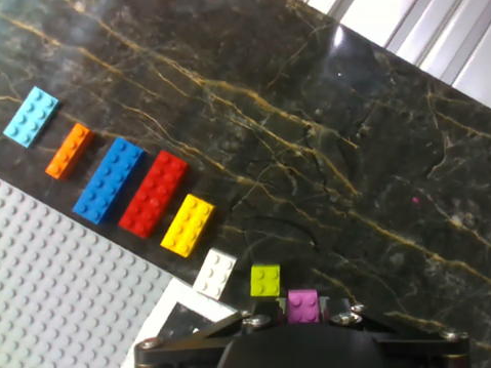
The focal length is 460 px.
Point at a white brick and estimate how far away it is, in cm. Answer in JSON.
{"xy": [215, 273], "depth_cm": 26.2}
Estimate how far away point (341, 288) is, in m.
0.274
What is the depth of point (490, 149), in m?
0.286
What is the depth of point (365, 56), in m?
0.284
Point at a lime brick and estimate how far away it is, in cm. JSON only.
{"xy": [264, 280], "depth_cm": 26.3}
